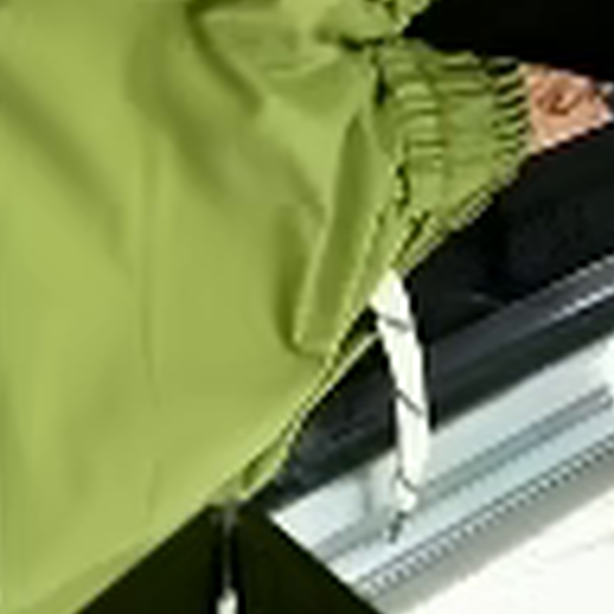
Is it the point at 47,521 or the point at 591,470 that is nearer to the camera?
the point at 47,521

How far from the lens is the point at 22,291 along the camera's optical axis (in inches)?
13.21

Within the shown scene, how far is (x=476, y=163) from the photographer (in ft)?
1.37

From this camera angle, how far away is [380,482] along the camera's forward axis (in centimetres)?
43.1

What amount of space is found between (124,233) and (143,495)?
62 mm

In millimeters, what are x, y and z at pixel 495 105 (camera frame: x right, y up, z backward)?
(51, 54, -420)

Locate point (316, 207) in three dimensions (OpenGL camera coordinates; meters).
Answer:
(0.002, 0.025, -0.383)

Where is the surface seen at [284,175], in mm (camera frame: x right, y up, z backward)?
(-6, 32, -376)

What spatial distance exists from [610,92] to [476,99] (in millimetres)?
62

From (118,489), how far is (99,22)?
0.11 meters

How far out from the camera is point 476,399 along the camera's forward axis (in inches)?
17.62

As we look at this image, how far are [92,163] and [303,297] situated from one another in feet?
0.22

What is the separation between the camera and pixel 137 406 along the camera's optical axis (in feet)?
1.18

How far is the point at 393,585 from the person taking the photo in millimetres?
438

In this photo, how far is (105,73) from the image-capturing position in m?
0.35

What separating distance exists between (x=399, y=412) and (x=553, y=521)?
74 millimetres

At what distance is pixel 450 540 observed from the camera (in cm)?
44.9

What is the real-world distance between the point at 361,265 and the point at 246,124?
0.05 meters

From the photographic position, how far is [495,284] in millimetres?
444
